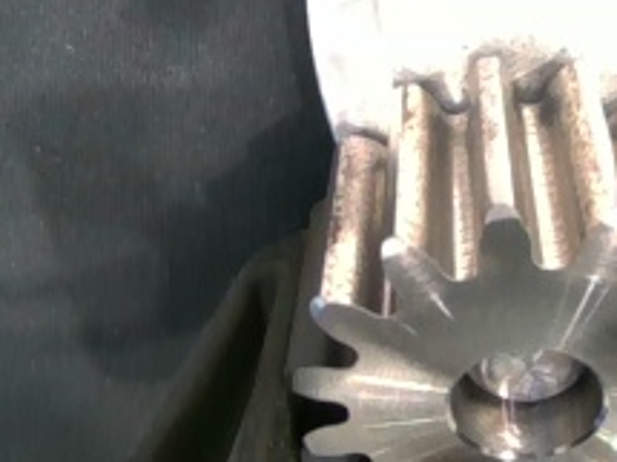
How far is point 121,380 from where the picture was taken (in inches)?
5.85

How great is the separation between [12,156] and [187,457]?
0.054 metres

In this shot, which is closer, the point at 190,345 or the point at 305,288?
the point at 305,288

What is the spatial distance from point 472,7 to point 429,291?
0.033 meters

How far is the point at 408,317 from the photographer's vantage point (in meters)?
0.090

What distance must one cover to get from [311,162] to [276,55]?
0.015 metres

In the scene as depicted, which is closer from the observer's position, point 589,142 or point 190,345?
point 589,142

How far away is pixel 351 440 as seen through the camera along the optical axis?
101 mm

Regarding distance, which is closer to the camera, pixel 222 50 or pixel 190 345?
pixel 222 50

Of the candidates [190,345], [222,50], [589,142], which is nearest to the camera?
[589,142]

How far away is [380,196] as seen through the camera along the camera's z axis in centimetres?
10.3

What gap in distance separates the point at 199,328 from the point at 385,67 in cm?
5.4

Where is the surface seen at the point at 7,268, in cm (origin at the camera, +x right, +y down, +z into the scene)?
(-4.2, 0.6, 13.7)

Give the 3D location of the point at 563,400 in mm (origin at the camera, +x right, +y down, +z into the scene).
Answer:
(29, 19, 102)

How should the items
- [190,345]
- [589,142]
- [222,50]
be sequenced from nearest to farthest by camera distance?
[589,142], [222,50], [190,345]

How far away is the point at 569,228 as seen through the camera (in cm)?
8.8

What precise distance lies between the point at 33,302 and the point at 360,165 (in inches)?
2.36

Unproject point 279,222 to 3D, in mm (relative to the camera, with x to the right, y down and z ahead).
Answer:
(-3, -1, 127)

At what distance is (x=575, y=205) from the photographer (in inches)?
3.50

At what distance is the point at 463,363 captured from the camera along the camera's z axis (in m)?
0.093

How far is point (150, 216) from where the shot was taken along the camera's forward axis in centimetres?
12.9

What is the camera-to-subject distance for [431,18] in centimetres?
10.2
